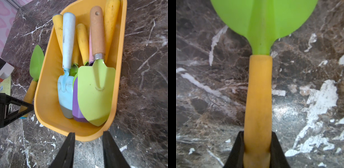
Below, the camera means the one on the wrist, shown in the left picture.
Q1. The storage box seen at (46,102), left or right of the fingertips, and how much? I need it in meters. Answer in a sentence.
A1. Measured left/right from the fingertips, the storage box seen at (46,102) sits 0.089 meters to the left.

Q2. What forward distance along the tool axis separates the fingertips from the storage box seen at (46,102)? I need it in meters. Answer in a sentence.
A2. Depth-wise, along the approach, the storage box seen at (46,102) lies in front of the fingers by 0.106 meters.

